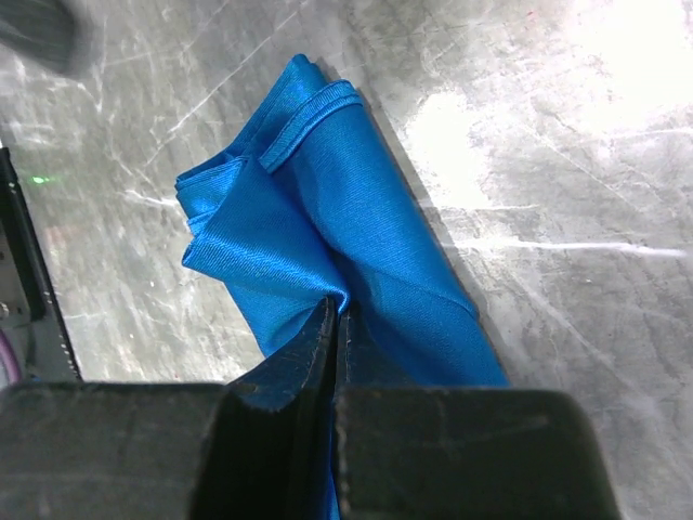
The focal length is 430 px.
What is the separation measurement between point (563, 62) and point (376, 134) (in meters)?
0.054

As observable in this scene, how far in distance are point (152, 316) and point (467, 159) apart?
0.611 feet

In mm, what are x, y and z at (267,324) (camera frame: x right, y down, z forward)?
(-30, 23, 147)

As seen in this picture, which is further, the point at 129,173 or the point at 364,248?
the point at 129,173

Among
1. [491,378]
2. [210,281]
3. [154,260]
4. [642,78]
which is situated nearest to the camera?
[642,78]

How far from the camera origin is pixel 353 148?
0.423ft

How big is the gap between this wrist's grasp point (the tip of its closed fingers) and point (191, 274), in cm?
9.1

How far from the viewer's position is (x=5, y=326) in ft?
1.029

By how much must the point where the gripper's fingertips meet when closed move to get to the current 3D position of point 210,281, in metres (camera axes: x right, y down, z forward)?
(-0.061, -0.008, 0.046)

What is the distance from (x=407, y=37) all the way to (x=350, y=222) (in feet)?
0.189

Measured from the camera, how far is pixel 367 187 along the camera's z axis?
127mm

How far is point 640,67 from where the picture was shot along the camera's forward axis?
0.098 meters

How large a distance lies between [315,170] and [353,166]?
14 mm

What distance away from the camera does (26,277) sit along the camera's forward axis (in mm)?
290

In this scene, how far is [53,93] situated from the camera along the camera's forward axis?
237mm

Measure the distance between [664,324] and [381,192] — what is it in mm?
81

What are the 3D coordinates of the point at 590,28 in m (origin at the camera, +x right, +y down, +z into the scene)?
(0.057, -0.055, 0.102)

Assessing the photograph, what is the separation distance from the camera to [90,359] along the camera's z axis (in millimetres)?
278

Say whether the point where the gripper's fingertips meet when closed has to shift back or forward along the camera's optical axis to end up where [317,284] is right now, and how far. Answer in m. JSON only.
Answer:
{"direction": "back", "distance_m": 0.022}

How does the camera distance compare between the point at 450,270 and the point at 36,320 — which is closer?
the point at 450,270

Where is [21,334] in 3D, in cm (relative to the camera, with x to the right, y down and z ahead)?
(-25.4, 5.8, 32.1)

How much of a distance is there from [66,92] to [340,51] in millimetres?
180

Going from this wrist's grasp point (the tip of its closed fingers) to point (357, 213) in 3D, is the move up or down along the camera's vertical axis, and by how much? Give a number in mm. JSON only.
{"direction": "up", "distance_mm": 32}

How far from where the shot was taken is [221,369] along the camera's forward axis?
0.671ft

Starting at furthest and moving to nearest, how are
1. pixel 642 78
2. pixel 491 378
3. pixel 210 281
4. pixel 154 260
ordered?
1. pixel 154 260
2. pixel 210 281
3. pixel 491 378
4. pixel 642 78

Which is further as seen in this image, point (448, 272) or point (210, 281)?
point (210, 281)

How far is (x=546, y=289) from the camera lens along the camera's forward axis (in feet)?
0.391
